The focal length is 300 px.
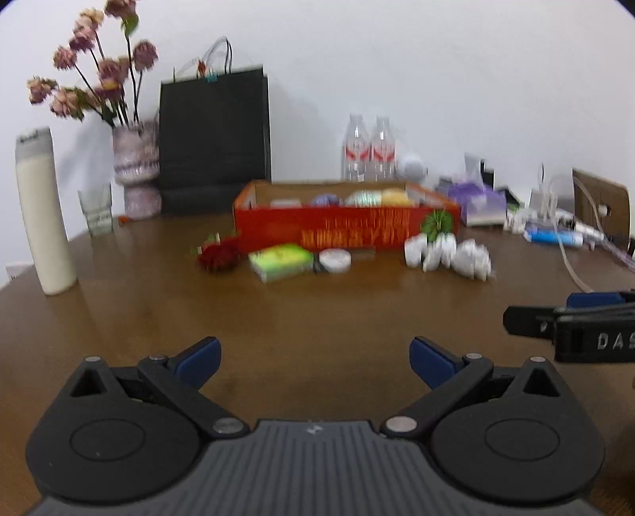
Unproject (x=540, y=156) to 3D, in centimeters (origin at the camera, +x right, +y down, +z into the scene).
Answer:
(73.8, -36.1, 71.3)

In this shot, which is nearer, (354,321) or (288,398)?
(288,398)

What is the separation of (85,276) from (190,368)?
38.1 cm

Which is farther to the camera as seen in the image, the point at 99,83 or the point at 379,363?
the point at 99,83

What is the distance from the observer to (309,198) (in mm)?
595

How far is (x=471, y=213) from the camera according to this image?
0.55 m

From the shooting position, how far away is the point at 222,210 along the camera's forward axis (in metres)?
0.63

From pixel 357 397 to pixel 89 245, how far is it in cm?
58.7

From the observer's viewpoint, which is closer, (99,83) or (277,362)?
(277,362)

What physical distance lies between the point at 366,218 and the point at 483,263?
0.17m

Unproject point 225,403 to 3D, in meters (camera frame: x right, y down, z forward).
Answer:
(-0.061, 0.092, 0.176)

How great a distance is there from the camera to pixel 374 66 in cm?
61.6

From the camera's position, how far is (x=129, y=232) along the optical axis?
0.54 metres

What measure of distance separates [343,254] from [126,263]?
0.33 m

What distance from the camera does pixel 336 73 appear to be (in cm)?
62.3

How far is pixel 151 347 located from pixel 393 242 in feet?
1.10

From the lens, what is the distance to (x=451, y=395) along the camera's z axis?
70mm

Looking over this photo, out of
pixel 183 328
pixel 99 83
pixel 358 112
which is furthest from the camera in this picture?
pixel 358 112

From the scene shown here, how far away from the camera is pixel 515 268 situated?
36.9 cm

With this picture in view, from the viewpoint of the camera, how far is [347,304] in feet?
0.96

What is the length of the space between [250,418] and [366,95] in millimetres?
732

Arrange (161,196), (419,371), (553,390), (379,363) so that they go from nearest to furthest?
(553,390), (419,371), (379,363), (161,196)

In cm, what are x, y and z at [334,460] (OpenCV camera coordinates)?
(0.4, 3.8, 4.9)
